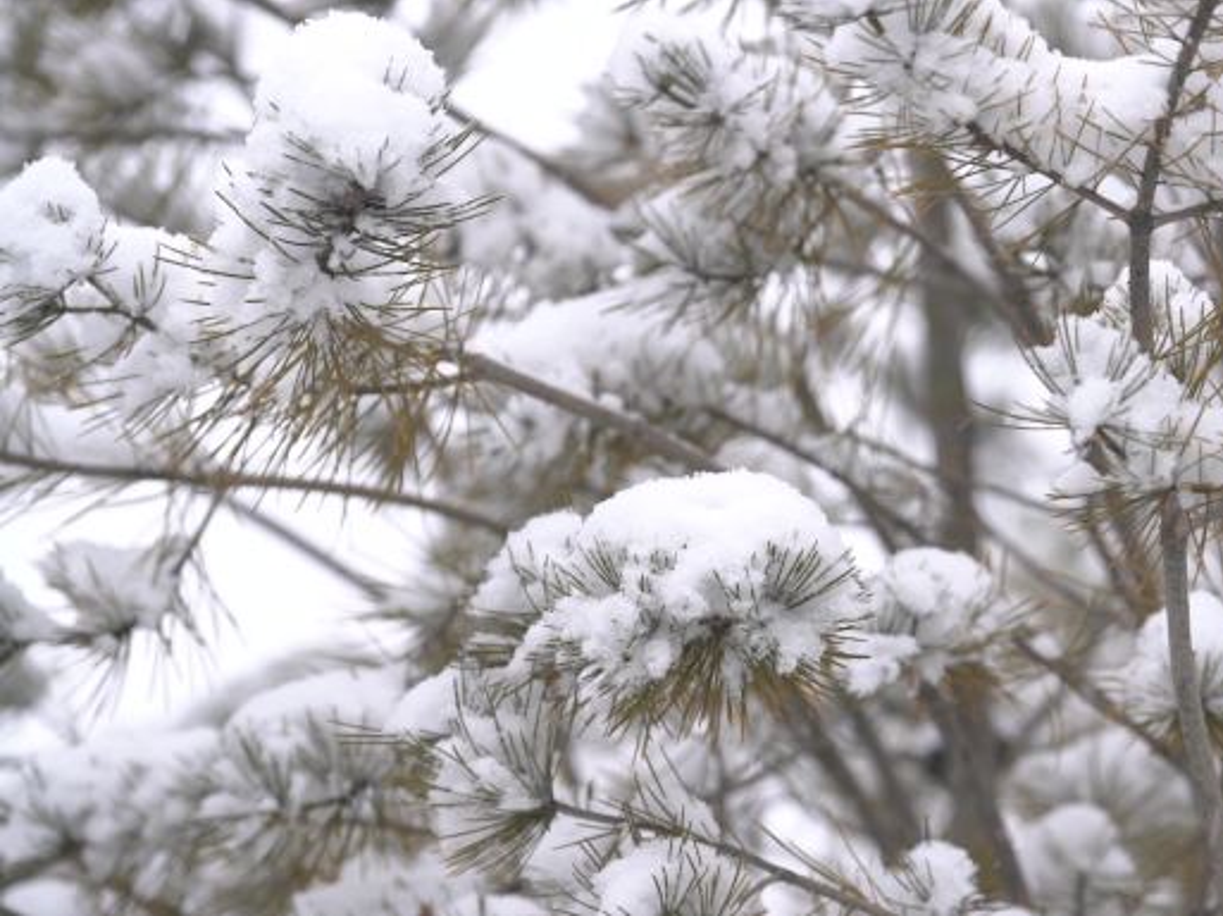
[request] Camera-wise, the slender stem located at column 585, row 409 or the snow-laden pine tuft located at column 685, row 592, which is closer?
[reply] the snow-laden pine tuft
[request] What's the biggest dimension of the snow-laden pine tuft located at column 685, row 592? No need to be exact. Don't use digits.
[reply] sixteen centimetres
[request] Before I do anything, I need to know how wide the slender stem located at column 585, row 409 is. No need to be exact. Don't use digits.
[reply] one centimetre
